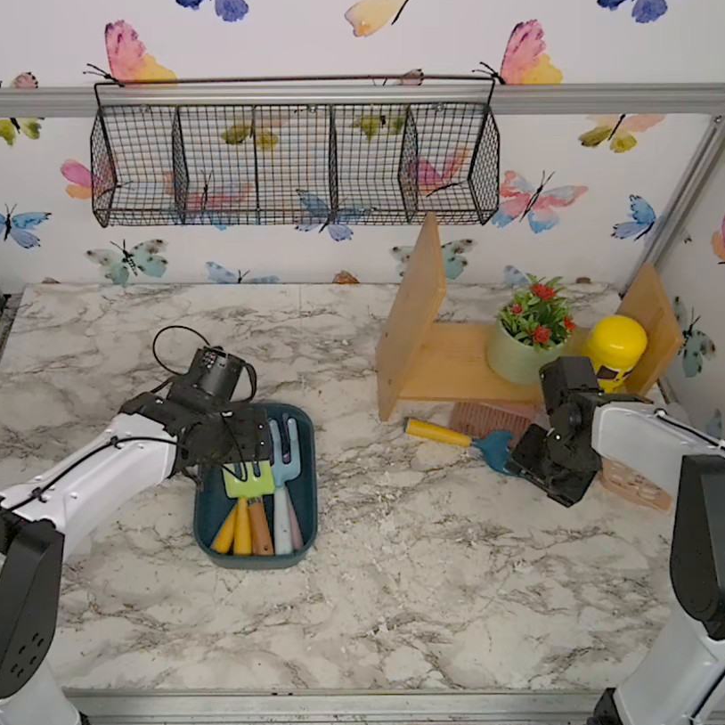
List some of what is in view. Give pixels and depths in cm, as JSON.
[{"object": "teal plastic storage box", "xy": [212, 502], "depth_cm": 95.8}, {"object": "teal claw rake yellow handle", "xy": [242, 513], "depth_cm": 92.1}]
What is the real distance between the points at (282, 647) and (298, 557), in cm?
11.2
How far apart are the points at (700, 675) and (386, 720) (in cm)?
38.0
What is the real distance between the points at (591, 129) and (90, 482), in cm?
90.6
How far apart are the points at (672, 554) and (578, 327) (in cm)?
45.7
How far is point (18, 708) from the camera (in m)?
0.543
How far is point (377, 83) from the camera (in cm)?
97.3
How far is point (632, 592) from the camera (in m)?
0.892
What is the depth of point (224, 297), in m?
1.239
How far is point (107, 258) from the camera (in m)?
1.217
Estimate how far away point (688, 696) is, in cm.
58.1
